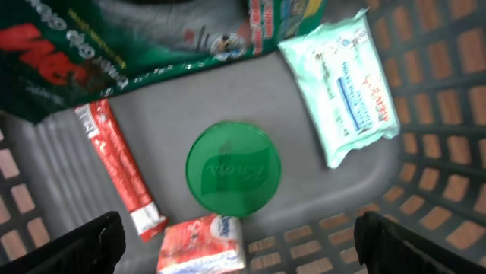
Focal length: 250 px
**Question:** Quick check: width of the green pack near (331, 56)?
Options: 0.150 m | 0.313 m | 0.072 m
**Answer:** 0.072 m

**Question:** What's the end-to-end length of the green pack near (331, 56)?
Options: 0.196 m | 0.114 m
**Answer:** 0.114 m

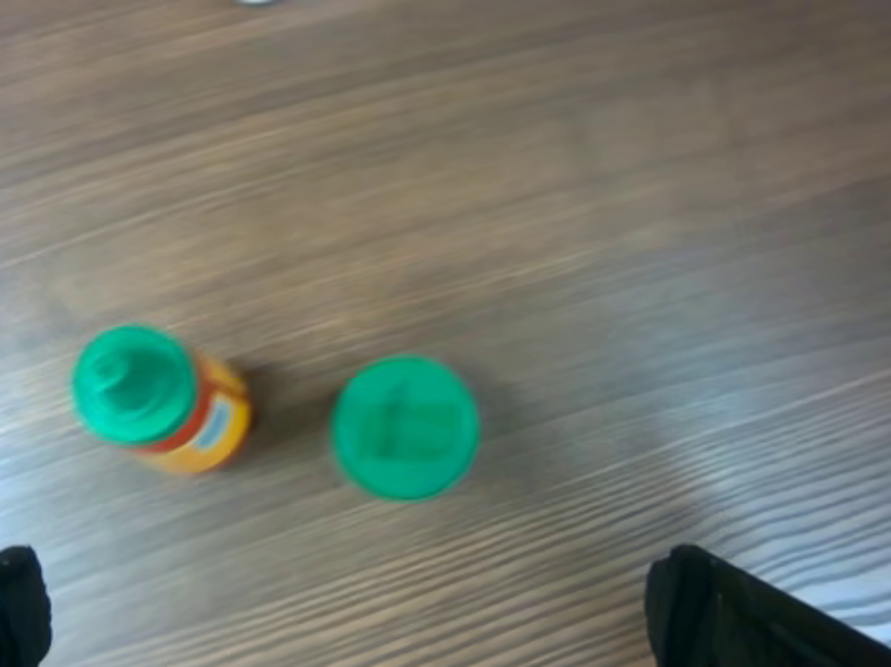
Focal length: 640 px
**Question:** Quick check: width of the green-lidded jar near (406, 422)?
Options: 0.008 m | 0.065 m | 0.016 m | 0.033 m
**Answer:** 0.065 m

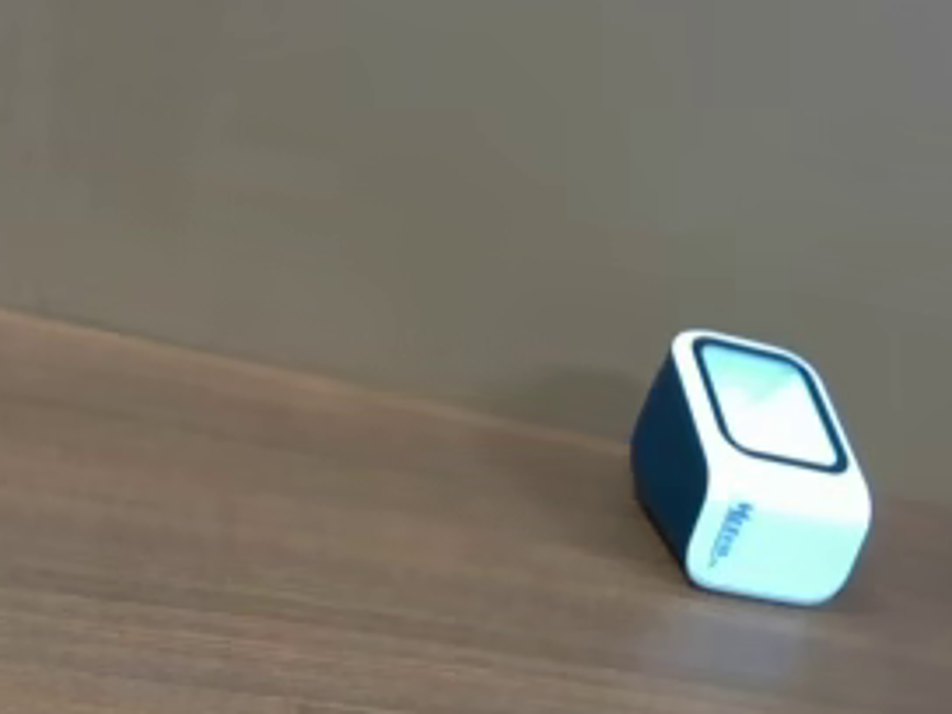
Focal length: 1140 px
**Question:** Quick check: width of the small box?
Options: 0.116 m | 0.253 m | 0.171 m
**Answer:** 0.116 m

